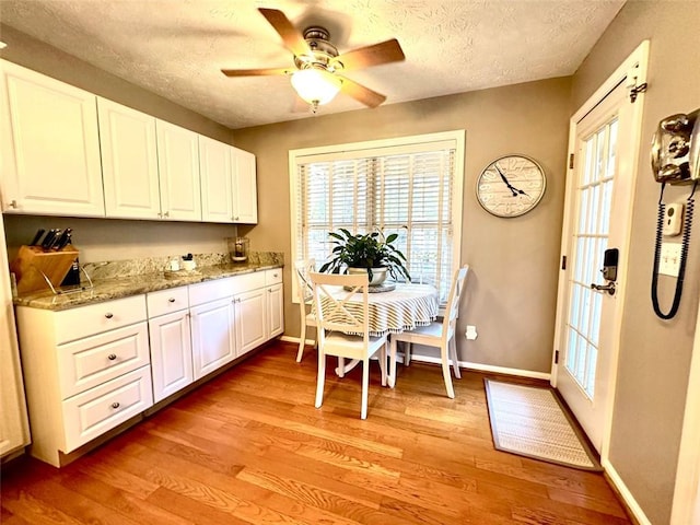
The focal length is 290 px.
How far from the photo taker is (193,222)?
293 cm

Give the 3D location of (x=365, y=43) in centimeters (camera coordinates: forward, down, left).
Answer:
(185, -140, -10)

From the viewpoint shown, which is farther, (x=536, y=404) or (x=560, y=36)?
(x=536, y=404)

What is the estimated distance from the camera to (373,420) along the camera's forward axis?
1970 millimetres

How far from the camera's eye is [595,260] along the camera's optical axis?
1.80 metres

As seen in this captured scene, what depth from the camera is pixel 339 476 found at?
1522mm

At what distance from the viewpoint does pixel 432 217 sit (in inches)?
106

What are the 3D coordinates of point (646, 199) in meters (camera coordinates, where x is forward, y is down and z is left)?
(1.28, -0.28, -1.31)

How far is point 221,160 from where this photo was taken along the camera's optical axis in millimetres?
2832

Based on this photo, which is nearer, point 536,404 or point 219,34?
point 219,34

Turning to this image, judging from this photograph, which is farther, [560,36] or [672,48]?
[560,36]

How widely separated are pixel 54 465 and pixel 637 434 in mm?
2920

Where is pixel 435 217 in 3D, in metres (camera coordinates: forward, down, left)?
(2.70, -0.42, -0.80)

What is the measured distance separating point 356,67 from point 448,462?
226 cm

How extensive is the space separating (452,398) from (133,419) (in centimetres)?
222

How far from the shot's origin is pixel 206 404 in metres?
2.16

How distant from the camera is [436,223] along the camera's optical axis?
8.84 ft

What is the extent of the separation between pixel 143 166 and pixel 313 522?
246 centimetres

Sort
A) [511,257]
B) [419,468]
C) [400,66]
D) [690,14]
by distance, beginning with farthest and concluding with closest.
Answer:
1. [511,257]
2. [400,66]
3. [419,468]
4. [690,14]

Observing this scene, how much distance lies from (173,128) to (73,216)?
1.02 meters

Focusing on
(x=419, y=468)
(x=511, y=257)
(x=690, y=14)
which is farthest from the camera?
(x=511, y=257)

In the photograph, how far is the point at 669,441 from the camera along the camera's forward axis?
1089mm

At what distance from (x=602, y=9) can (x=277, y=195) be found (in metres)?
2.81
